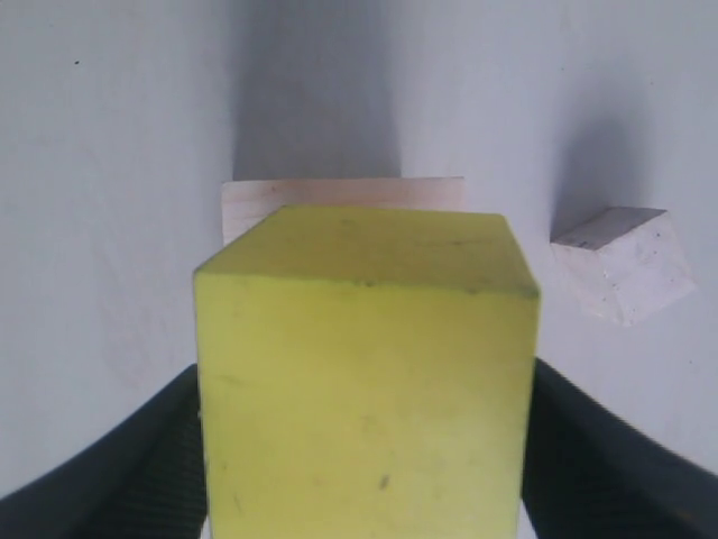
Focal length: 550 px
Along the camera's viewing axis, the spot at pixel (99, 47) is 236 millimeters out.
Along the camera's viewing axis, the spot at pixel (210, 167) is 248 millimeters out.
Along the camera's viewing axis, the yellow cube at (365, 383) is 97 millimeters out.
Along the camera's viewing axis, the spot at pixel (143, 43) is 239 millimeters out.
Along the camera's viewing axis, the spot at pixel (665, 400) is 302 millimeters out.
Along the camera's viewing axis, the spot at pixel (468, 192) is 270 millimeters out.
